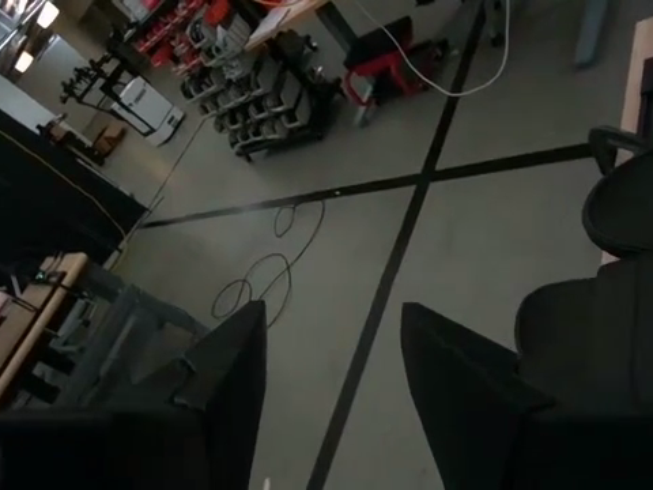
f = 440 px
From where the picture was taken, the point at column 504, row 37 is about 2.39 m away.
From where the picture was taken, the point at column 184, row 55 is about 3.08 m away.
From where the picture was taken, the point at column 11, row 358 is about 1.82 m away.
From where the picture was taken, the point at column 264, row 245 is about 2.76 m away.
From where the picture was taken, the point at column 242, row 225 is about 3.13 m away.
From where the picture was taken, the point at column 400, row 29 is about 2.63 m away.
The point at column 381, row 234 lies at roughly 2.13 m from the camera.
The distance from the point at column 504, row 37 to the point at column 242, row 225 is 1.95 m.
